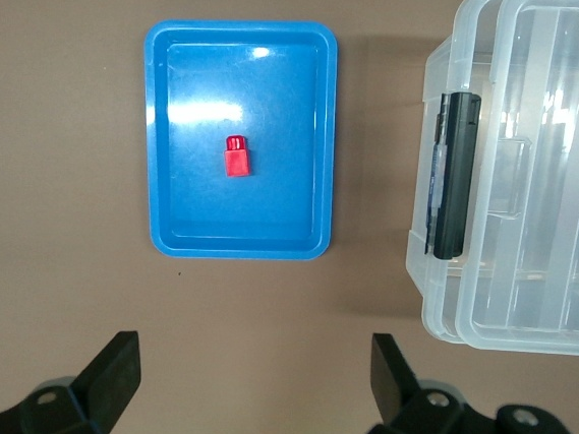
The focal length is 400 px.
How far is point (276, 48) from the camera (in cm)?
56.0
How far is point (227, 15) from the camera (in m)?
0.553
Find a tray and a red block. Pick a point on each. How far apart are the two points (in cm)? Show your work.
Tray: at (196, 214), depth ~ 60.4 cm
Red block: at (238, 156), depth ~ 55.9 cm
Difference in the image plane ~ 10.9 cm
Depth difference = 60.4 - 55.9 = 4.5 cm
Distance = sqrt(difference in the image plane**2 + depth difference**2) = sqrt(10.9**2 + 4.5**2) = 11.8 cm
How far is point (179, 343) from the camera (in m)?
0.640
